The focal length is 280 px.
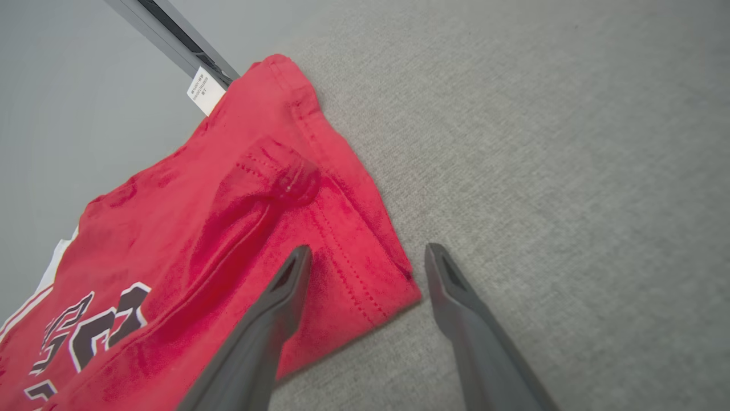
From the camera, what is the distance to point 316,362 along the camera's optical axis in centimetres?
9.8

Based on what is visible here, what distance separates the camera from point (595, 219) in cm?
8.0

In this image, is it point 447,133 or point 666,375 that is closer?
point 666,375

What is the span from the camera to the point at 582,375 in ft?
0.217

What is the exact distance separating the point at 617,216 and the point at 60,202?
88.8cm

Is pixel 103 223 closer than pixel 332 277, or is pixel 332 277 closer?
pixel 332 277

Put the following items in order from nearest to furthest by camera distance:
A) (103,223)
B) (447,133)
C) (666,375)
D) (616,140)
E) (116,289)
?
(666,375) → (616,140) → (447,133) → (116,289) → (103,223)

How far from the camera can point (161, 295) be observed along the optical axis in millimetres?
132

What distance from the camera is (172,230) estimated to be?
0.539ft

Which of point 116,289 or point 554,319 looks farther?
point 116,289

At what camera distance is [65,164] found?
54.1cm

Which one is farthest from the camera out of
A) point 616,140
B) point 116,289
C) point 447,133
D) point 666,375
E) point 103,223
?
point 103,223

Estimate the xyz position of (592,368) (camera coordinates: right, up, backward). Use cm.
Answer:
(5.6, -4.0, -6.6)

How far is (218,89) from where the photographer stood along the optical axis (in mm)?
226

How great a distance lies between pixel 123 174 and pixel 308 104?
65.3 cm

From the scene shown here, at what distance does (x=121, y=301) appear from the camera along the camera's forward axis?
5.95 inches

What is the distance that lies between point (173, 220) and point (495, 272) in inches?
7.05

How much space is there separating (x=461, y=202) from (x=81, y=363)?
20.1cm

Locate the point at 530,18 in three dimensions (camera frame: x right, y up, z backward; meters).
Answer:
(0.078, 0.088, -0.128)

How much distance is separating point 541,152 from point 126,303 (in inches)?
8.24

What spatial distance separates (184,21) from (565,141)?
0.623 metres

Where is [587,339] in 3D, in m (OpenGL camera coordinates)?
(0.056, -0.034, -0.069)

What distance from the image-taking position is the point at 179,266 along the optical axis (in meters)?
0.133
